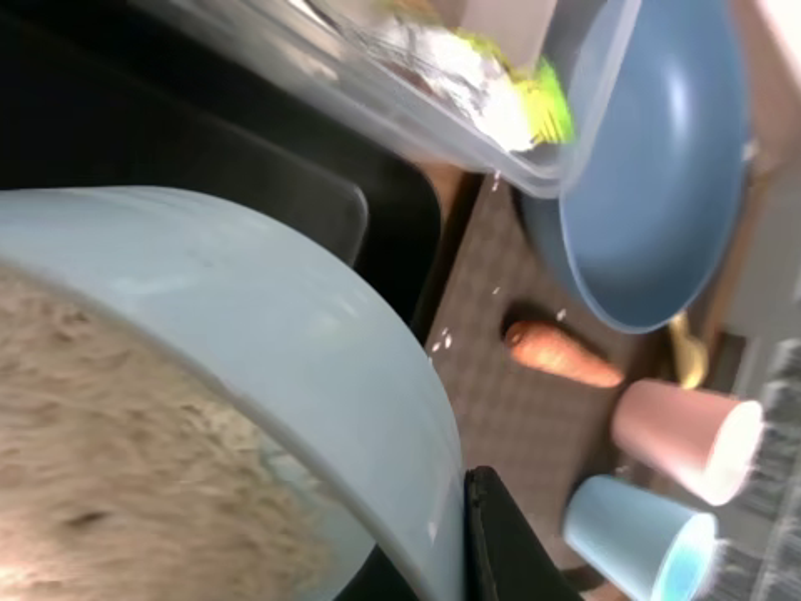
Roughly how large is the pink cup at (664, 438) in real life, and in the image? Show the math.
True size ≈ 10.0 cm
Opposite edges: (613, 427), (753, 457)
Apparent size = sqrt((753 - 613)^2 + (457 - 427)^2) = 143 px
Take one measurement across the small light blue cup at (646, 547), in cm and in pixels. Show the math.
True size ≈ 10.4 cm
Opposite edges: (566, 517), (708, 570)
Apparent size = sqrt((708 - 566)^2 + (570 - 517)^2) = 152 px
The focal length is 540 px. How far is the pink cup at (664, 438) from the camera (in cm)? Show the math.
Depth = focal length * true size / apparent size = 540 * 10.0 / 143 = 37.8 cm
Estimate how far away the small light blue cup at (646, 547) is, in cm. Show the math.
Depth = focal length * true size / apparent size = 540 * 10.4 / 152 = 36.9 cm
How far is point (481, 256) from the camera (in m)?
0.296
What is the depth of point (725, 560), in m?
0.476
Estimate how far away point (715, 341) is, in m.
0.524
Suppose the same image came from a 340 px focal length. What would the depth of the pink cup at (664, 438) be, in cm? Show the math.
Depth = focal length * true size / apparent size = 340 * 10.0 / 143 = 23.8 cm
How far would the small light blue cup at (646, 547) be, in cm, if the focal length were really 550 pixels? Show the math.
Depth = focal length * true size / apparent size = 550 * 10.4 / 152 = 37.6 cm
